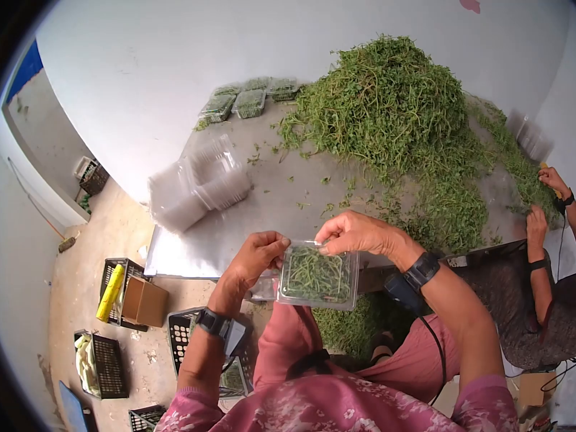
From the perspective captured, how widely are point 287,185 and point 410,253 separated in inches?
13.43

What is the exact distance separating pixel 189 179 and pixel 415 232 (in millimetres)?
506

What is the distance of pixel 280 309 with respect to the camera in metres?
0.532

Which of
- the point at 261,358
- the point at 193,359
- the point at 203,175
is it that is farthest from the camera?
the point at 203,175

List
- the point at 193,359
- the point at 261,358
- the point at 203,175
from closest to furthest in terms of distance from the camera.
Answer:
the point at 193,359 < the point at 261,358 < the point at 203,175

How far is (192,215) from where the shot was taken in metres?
0.471

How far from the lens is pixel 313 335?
0.494 m

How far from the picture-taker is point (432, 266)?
0.264m

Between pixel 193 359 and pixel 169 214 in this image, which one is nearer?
pixel 193 359

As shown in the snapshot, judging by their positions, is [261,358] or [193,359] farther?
[261,358]

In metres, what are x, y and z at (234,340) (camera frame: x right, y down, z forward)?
(-0.089, 0.191, 0.299)

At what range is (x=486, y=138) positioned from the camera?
1.852 ft

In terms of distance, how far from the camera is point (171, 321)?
3.138ft

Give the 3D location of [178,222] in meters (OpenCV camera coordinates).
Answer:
(-0.253, 0.013, 0.468)

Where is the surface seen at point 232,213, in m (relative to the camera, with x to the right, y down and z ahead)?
(-0.136, -0.006, 0.530)

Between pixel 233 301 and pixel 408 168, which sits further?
pixel 408 168

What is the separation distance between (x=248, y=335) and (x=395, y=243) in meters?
1.005

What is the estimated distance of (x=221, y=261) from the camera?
458 millimetres

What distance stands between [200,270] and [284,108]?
0.606 m

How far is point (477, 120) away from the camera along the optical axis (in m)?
0.629

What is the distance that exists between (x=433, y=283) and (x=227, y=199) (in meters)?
0.443

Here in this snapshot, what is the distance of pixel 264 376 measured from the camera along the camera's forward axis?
1.324 feet

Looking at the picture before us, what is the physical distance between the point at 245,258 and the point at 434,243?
38.4 centimetres
